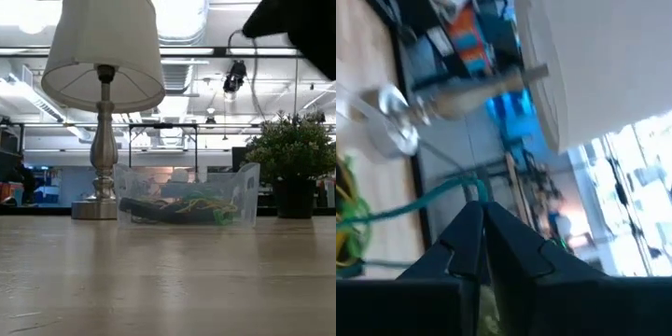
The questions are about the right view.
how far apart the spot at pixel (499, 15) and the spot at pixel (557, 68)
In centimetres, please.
145.1 cm
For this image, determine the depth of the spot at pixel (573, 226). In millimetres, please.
4043 mm
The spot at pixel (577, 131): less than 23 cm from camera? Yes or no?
no
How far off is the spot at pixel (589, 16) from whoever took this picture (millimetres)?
357 mm
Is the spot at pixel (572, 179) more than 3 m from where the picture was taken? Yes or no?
yes
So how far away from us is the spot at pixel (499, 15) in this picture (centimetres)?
162.7 cm
